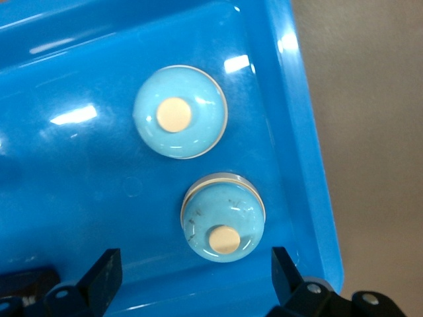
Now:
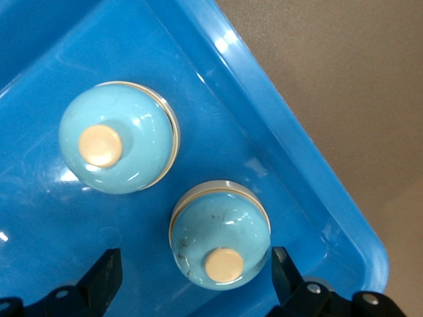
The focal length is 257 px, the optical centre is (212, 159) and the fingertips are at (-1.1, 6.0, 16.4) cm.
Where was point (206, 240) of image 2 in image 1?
[218, 216]
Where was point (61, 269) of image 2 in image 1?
[83, 198]
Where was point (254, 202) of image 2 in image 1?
[259, 201]
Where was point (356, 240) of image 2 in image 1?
[325, 260]
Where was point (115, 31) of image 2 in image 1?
[209, 28]
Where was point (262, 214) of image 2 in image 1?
[263, 213]
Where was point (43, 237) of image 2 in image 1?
[78, 166]
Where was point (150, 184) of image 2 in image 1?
[186, 157]
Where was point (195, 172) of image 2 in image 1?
[222, 161]
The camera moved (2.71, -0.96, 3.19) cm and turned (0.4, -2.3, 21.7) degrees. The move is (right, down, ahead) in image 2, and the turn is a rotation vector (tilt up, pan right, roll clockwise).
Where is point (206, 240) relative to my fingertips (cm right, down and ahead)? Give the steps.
Match in image 1: (218, 216)
Lens distortion: small
Corrected for the turn = (218, 216) rotated by (-0.4, 2.3, -21.7) degrees = (249, 210)
Parallax in x = 249 − 206 = 43 px
Pixels from centre = 249 − 212 = 37 px
Depth = (focal length × move right − pixels from centre × move ahead) ÷ parallax = (257 × 2.71 − 37 × 3.19) ÷ 43 = (696.47 − 118.03) ÷ 43 = 578.44 ÷ 43 = 13.5 cm
Right of the camera = (x − centre x) × depth ÷ focal length = (206 − 212) × 13.5 ÷ 257 = -0.3 cm
Down from the camera = (y − centre y) × depth ÷ focal length = (240 − 159) × 13.5 ÷ 257 = 4.3 cm
From the fingertips = (right, down, depth) − fingertips = (-0.3, 4.3, 13.5) − (-1.1, 6.0, 16.4) = (0.8, -1.7, -2.9) cm
Would the fingertips close on that exact spot? no
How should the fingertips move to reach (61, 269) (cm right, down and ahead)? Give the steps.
Match in image 1: (83, 198)
Lens distortion: small
Corrected for the turn = (83, 198) rotated by (-0.4, 2.3, -21.7) degrees = (119, 241)
Parallax in x = 119 − 61 = 58 px
Pixels from centre = 119 − 212 = -93 px
Depth = (focal length × move right − pixels from centre × move ahead) ÷ parallax = (257 × 2.71 − (-93) × 3.19) ÷ 58 = (696.47 − (-296.67)) ÷ 58 = 993.14 ÷ 58 = 17.1 cm
Right of the camera ≈ -10.2 cm
Down from the camera ≈ 7.4 cm
From the fingertips = (right, down, depth) − fingertips = (-10.2, 7.4, 17.1) − (-1.1, 6.0, 16.4) = (-9.1, 1.4, 0.7) cm
Would the fingertips close on that exact spot? no
